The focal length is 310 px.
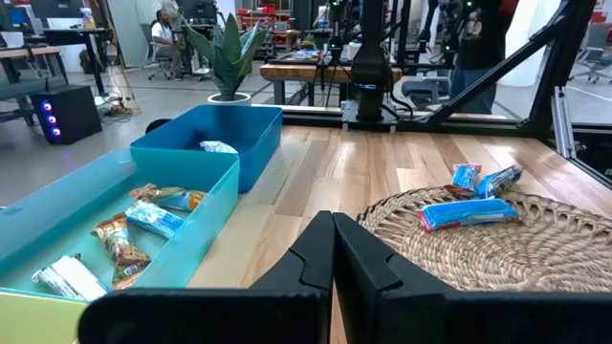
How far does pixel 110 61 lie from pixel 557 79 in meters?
5.164

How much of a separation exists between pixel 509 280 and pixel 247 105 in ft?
1.849

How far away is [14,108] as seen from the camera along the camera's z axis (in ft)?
11.067

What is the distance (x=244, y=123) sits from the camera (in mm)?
670

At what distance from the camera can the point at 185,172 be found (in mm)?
442

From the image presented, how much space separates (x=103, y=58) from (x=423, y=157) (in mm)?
4870

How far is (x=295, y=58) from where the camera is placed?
2.056 metres

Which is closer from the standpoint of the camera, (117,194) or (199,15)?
(117,194)

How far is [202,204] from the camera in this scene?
1.041 ft

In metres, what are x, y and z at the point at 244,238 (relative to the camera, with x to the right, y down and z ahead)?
(-0.075, 0.074, 0.362)

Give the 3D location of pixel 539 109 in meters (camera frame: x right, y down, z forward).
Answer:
(0.499, -0.142, 0.661)

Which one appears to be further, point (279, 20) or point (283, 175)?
point (279, 20)

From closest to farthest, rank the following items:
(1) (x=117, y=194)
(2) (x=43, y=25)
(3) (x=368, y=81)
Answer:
(1) (x=117, y=194), (3) (x=368, y=81), (2) (x=43, y=25)

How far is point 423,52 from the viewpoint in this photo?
231.0 centimetres

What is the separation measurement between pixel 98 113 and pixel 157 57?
235.9cm

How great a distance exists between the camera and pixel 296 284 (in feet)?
0.194

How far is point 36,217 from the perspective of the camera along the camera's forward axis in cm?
33.0

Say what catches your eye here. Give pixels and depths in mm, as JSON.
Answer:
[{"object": "teal bin", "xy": [125, 234], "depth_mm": 329}]
